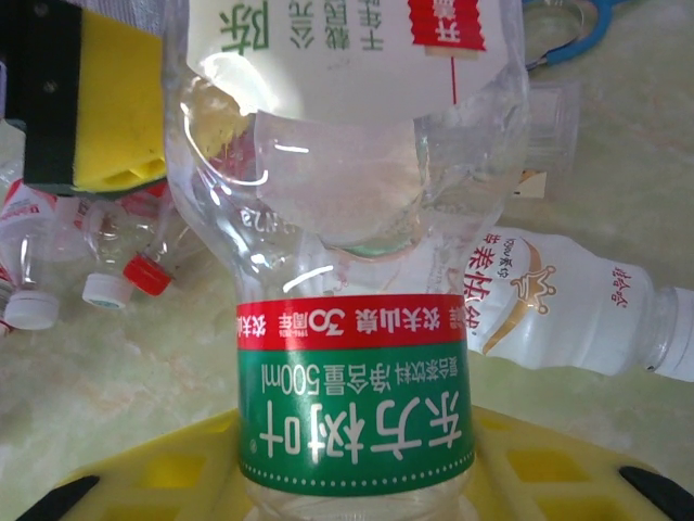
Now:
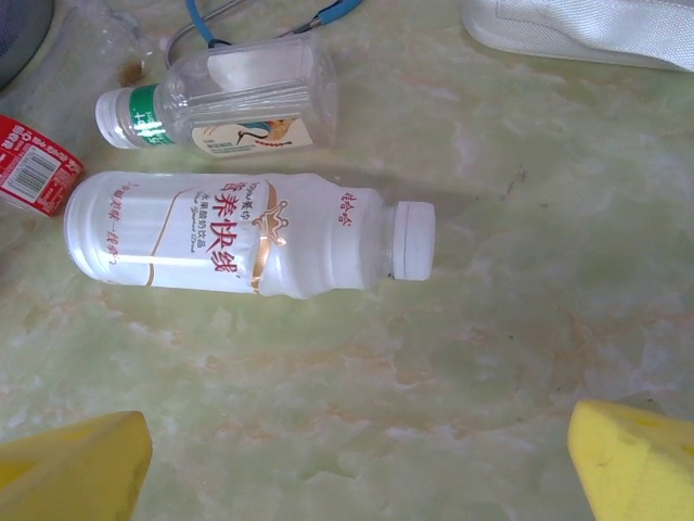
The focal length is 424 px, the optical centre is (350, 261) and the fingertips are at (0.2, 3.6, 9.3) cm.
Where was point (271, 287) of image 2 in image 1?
[506, 351]
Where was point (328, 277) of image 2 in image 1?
[579, 354]
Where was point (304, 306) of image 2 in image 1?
[517, 374]
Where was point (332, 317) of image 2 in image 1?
[544, 392]
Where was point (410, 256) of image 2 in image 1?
[690, 355]
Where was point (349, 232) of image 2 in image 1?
[624, 315]
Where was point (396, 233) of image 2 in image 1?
[678, 326]
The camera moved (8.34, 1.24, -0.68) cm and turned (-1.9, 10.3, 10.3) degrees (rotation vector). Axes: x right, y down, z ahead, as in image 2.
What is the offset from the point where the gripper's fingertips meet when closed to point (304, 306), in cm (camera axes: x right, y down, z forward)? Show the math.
Match in image 1: (517, 374)
Lens distortion: small
Corrected for the turn = (517, 374) rotated by (1.9, -10.3, -10.3) degrees = (448, 330)
Shift in x = 448 − 304 = 144 px
Pixels from centre = 448 − 350 = 98 px
Depth = (focal length × move right − pixels from centre × move ahead) / shift = (424 × 8.34 − 98 × (-0.68)) / 144 = (3536.16 − (-66.64)) / 144 = 3602.8 / 144 = 25.0 cm
Right of the camera = (x − centre x) × depth / focal length = (304 − 350) × 25.0 / 424 = -2.7 cm
Down from the camera = (y − centre y) × depth / focal length = (306 − 261) × 25.0 / 424 = 2.7 cm
From the fingertips = (right, down, depth) − fingertips = (-2.7, 2.7, 25.0) − (0.2, 3.6, 9.3) = (-2.9, -0.9, 15.7) cm
Would the fingertips close on that exact spot? no
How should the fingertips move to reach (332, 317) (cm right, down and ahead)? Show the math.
Match in image 1: (544, 392)
Lens distortion: small
Corrected for the turn = (544, 392) rotated by (1.9, -10.3, -10.3) degrees = (474, 341)
Shift in x = 474 − 332 = 142 px
Pixels from centre = 474 − 350 = 124 px
Depth = (focal length × move right − pixels from centre × move ahead) / shift = (424 × 8.34 − 124 × (-0.68)) / 142 = (3536.16 − (-84.32)) / 142 = 3620.48 / 142 = 25.5 cm
Right of the camera = (x − centre x) × depth / focal length = (332 − 350) × 25.5 / 424 = -1.1 cm
Down from the camera = (y − centre y) × depth / focal length = (317 − 261) × 25.5 / 424 = 3.4 cm
From the fingertips = (right, down, depth) − fingertips = (-1.1, 3.4, 25.5) − (0.2, 3.6, 9.3) = (-1.3, -0.2, 16.2) cm
Would the fingertips close on that exact spot? no
